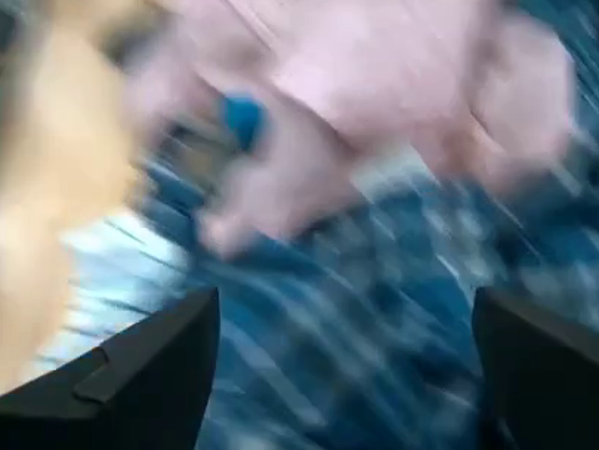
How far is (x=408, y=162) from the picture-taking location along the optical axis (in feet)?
0.658

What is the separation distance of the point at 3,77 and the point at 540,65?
1.510 feet

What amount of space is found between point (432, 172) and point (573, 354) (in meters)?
0.136

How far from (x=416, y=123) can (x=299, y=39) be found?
0.217 feet

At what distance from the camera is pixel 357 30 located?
212mm

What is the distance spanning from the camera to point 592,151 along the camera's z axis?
211mm

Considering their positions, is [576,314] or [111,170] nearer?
[576,314]

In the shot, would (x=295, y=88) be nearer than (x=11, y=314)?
Yes

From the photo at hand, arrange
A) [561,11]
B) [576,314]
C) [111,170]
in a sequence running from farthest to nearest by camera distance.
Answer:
[111,170] → [561,11] → [576,314]

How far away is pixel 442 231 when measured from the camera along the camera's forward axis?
18.9 cm

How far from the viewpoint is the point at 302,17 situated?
8.79 inches

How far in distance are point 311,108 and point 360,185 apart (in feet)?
0.125

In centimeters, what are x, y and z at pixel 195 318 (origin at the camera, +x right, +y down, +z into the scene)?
(-1.9, 1.7, 8.8)

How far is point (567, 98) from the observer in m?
0.195

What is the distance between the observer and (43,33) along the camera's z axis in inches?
18.54

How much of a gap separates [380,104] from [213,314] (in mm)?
131

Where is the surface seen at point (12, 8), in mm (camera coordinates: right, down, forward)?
(-298, -225, 501)

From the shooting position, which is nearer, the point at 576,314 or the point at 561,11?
the point at 576,314

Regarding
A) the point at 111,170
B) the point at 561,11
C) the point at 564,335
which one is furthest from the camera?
the point at 111,170

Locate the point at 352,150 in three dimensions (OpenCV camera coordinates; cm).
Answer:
(2.3, -3.2, 20.5)

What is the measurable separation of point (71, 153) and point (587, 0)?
382mm

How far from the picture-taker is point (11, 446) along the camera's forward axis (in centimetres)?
4.1

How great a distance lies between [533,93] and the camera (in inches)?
7.73
